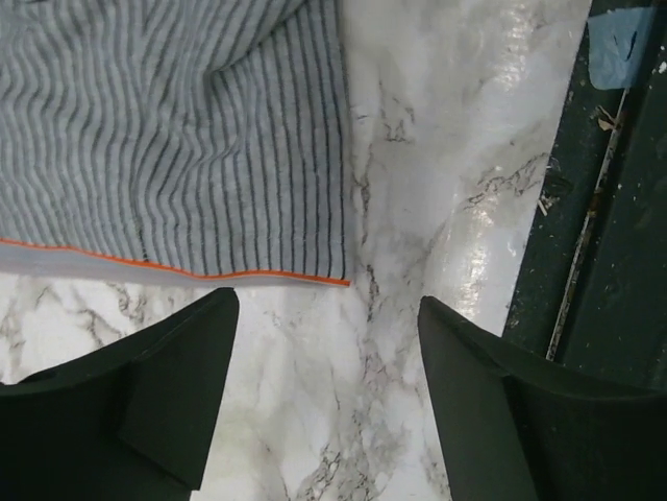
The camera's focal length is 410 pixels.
The striped underwear @ <174, 129> must be brought in line with the gripper. Does it move left or right in the image?
right

When the striped underwear @ <174, 129> is moved to the orange-trimmed hem @ <158, 266>, is the motion up or down in the image?
down

Relative to the orange-trimmed hem @ <158, 266>, is the gripper on the left side? (yes/no)
no

